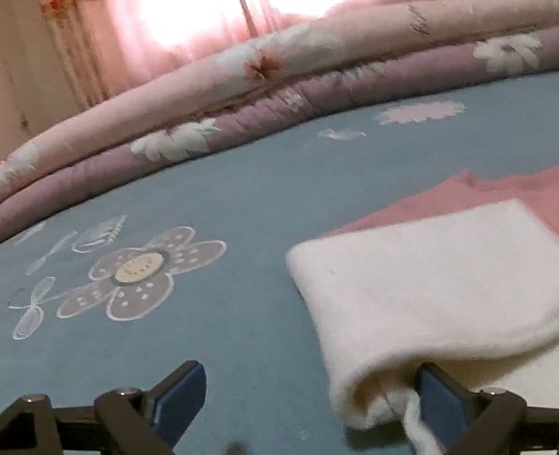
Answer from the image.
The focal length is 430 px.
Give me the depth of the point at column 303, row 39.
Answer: 78.9 cm.
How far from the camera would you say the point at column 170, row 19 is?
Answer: 207.8 cm.
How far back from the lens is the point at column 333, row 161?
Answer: 51.4 cm.
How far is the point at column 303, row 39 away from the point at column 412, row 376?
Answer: 77.7 cm.
